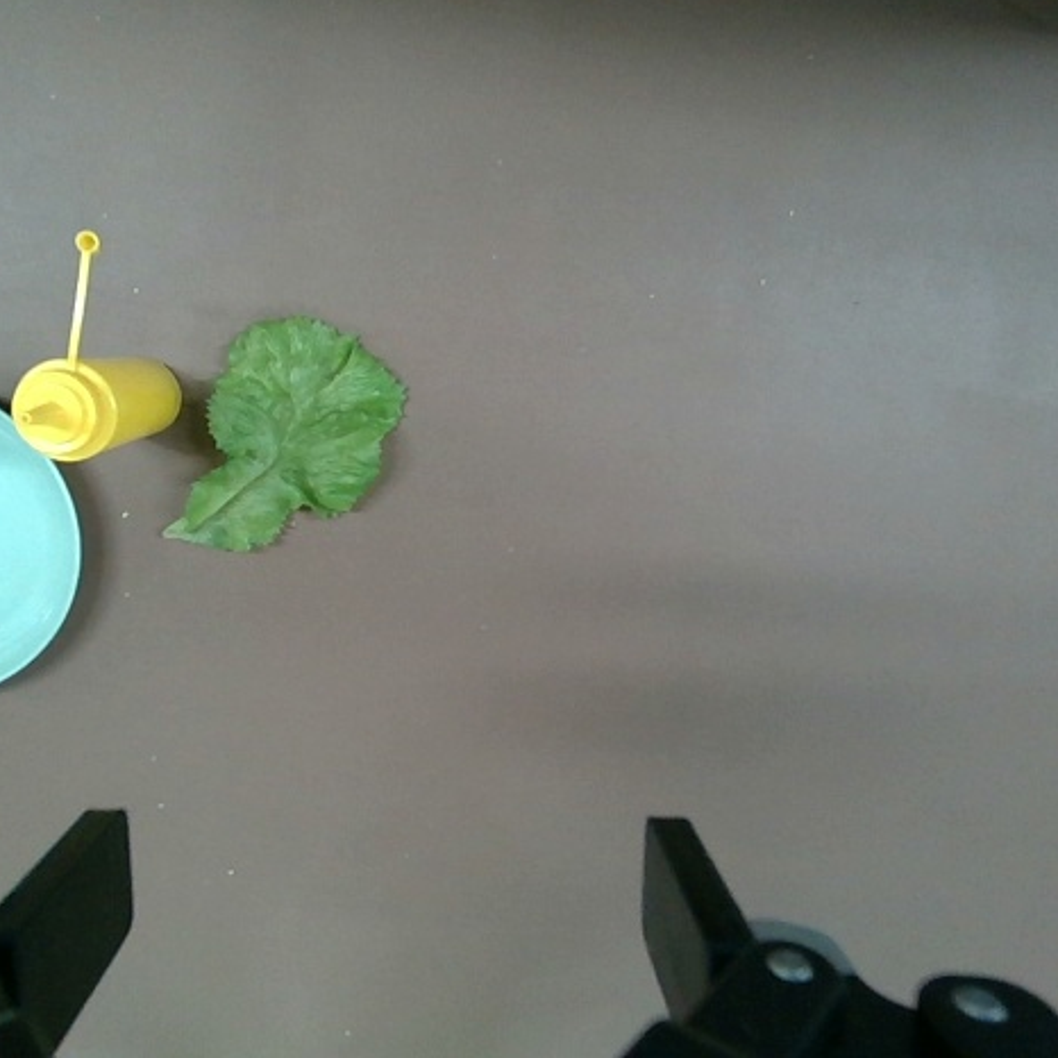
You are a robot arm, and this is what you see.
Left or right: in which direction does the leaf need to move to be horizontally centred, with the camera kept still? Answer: Right
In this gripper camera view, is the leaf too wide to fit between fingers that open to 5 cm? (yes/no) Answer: Yes
